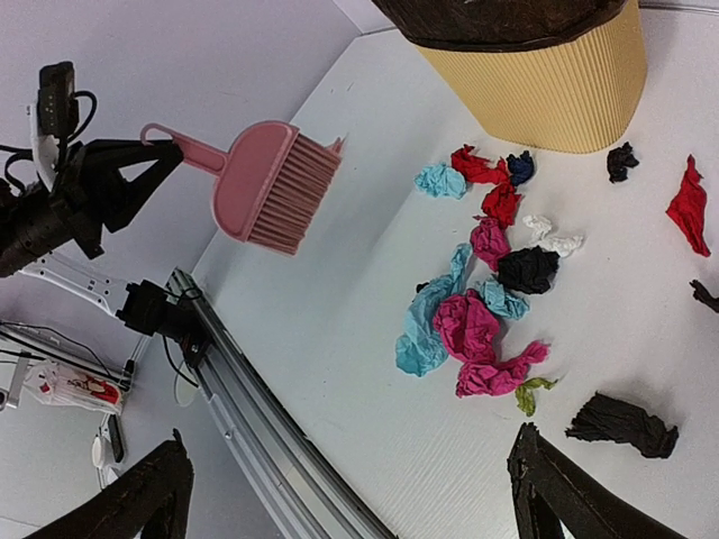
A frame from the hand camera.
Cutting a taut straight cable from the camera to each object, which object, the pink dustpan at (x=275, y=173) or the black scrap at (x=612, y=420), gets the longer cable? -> The pink dustpan
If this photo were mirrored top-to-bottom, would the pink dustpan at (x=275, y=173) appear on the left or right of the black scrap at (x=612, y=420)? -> Left
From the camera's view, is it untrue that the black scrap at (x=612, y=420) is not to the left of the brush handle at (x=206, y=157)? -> No
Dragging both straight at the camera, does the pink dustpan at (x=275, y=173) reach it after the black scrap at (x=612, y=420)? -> Yes
